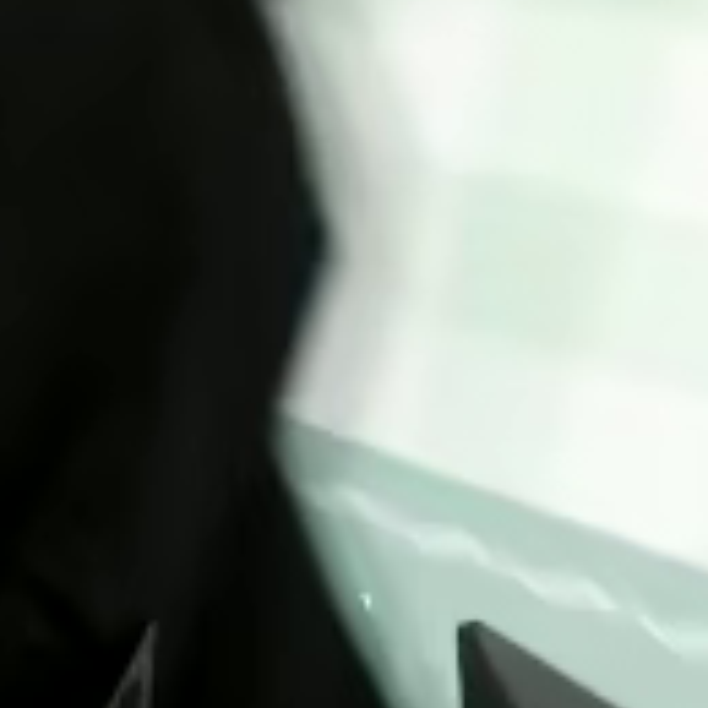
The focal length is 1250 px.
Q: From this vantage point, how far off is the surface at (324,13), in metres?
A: about 0.319 m
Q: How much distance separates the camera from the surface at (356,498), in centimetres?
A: about 34.7 cm
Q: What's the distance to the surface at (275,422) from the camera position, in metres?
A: about 0.352 m
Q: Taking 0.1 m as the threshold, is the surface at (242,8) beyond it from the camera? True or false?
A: true
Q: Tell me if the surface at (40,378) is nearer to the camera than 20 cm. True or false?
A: false
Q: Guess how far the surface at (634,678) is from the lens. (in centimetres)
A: about 31.0 cm
